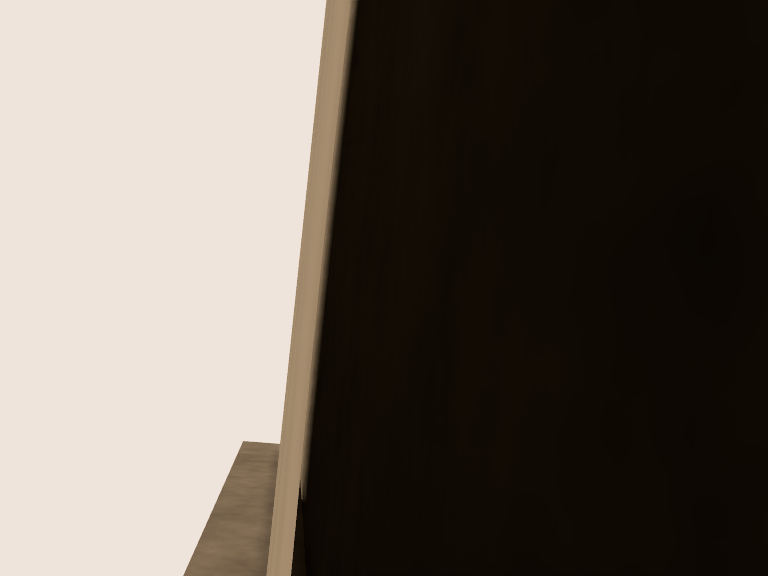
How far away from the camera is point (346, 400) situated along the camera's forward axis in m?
1.177

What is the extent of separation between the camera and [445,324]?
18.77 inches

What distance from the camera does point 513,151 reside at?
359 millimetres

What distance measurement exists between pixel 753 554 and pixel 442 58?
51.1 centimetres

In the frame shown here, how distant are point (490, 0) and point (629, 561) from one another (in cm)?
35.2

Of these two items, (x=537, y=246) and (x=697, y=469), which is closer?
(x=697, y=469)

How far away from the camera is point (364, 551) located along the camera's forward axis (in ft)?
2.500

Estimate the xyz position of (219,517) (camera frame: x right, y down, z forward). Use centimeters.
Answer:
(-52.9, 73.8, 230.1)

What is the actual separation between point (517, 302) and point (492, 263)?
0.053m

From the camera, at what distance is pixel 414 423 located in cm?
55.1

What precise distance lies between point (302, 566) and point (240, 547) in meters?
0.218

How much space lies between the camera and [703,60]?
19.0 cm

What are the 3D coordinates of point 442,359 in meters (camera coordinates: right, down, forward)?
(0.039, 0.047, 0.475)

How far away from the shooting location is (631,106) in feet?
0.757

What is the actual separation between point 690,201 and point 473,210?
9.63 inches

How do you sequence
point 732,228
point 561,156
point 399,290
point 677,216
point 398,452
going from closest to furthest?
point 732,228, point 677,216, point 561,156, point 398,452, point 399,290

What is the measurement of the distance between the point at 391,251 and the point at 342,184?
4.235 ft

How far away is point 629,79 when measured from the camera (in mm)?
234

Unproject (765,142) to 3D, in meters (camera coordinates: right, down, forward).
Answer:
(0.086, -0.033, 0.161)

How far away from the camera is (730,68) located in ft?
0.582

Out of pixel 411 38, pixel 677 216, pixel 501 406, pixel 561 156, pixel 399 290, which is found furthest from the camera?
pixel 411 38

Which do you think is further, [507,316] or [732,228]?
[507,316]
